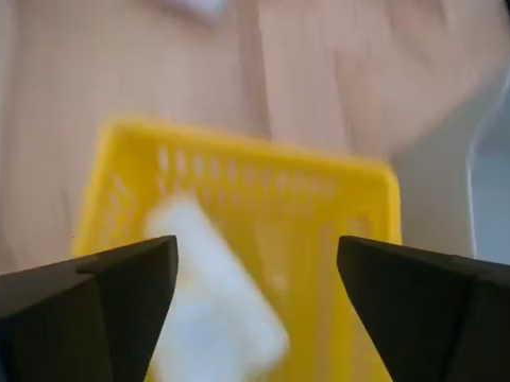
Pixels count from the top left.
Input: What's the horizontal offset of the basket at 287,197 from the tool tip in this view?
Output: right by 0.015 meters
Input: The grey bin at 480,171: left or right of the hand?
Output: right
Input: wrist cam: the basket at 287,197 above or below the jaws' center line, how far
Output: up by 0.002 meters
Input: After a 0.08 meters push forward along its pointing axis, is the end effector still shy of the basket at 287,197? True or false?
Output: false
